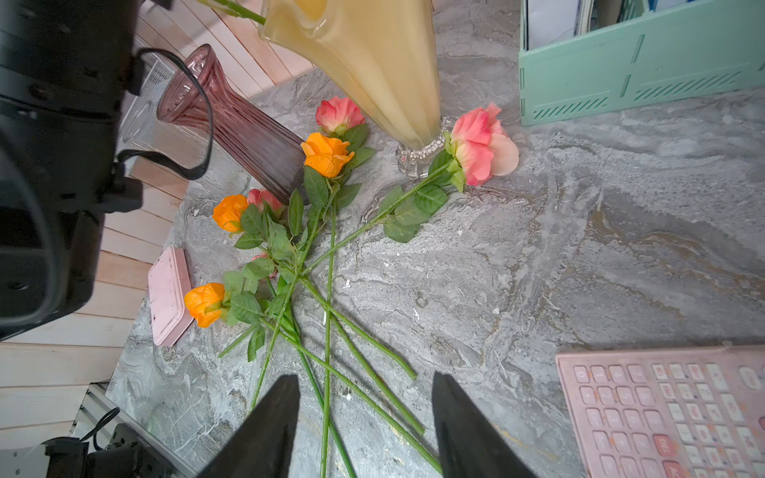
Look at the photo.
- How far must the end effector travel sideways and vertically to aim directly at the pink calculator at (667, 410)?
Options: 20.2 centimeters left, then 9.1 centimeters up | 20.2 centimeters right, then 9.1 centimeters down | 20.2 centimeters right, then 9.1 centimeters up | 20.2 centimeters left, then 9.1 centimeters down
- 20.2 centimeters right, then 9.1 centimeters down
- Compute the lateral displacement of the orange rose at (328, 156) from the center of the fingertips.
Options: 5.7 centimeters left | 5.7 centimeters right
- 5.7 centimeters left
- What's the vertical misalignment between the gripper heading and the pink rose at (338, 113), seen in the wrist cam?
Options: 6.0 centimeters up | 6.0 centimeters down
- 6.0 centimeters up
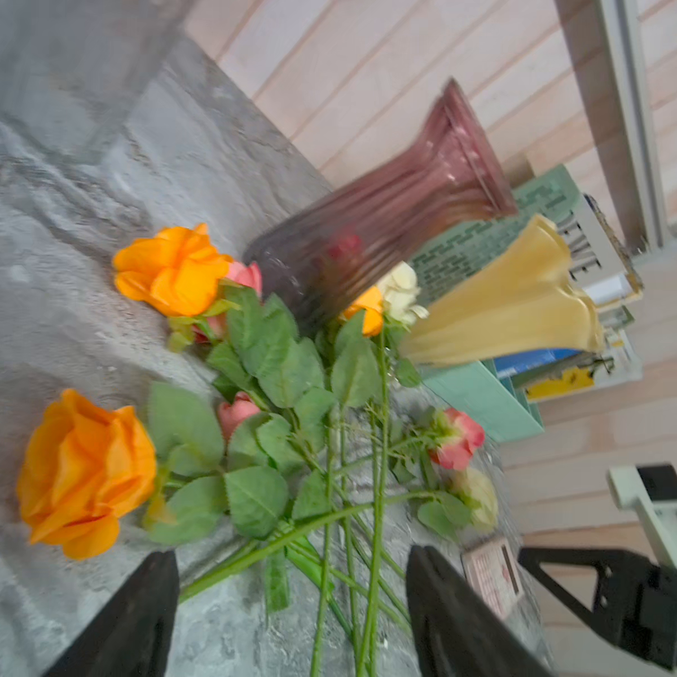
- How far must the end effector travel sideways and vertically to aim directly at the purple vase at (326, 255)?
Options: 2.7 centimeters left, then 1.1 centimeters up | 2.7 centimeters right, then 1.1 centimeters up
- 2.7 centimeters right, then 1.1 centimeters up
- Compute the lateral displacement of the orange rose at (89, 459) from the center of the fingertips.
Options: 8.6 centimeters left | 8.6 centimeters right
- 8.6 centimeters left
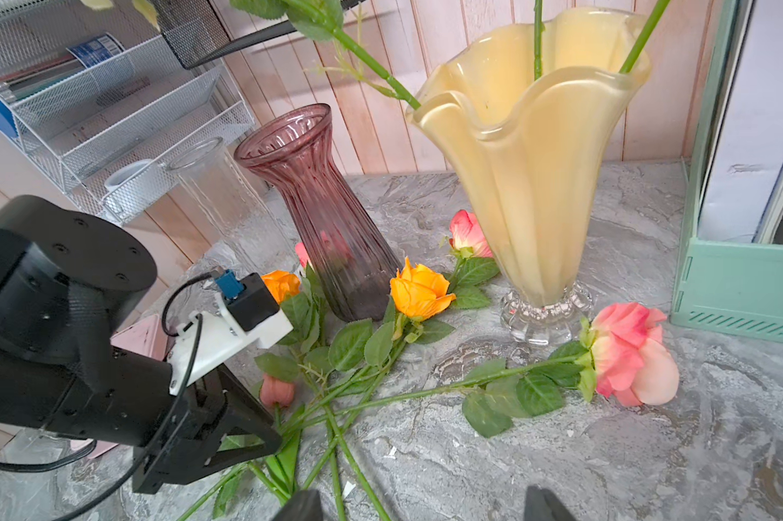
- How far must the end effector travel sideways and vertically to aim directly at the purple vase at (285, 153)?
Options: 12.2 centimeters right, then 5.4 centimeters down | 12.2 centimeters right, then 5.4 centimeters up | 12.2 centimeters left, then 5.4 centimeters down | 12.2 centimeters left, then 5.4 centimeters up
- 12.2 centimeters left, then 5.4 centimeters up
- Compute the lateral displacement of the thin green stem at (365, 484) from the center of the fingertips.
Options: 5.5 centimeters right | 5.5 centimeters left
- 5.5 centimeters left
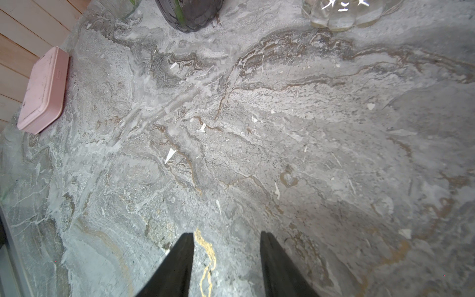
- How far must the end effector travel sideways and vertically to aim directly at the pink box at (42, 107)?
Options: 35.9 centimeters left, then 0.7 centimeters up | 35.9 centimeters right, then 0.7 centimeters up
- 35.9 centimeters left, then 0.7 centimeters up
